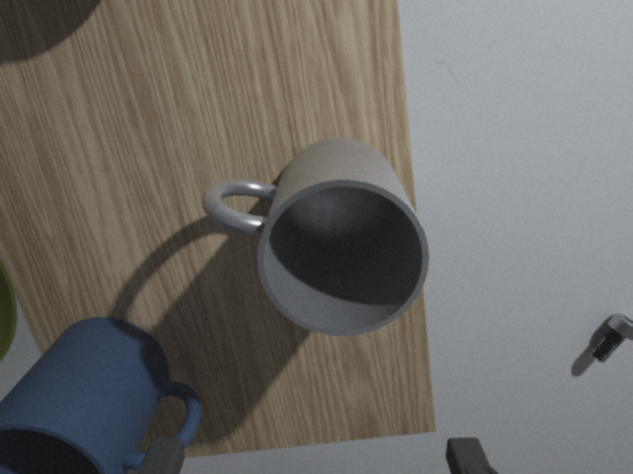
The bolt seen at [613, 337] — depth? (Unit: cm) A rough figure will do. 35 centimetres
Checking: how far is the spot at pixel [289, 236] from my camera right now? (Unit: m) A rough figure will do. 0.32 metres
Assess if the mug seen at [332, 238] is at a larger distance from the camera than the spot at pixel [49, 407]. yes
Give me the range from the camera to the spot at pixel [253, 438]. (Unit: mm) 402 millimetres
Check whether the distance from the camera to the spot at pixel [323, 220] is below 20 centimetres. no
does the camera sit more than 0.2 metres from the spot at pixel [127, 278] yes
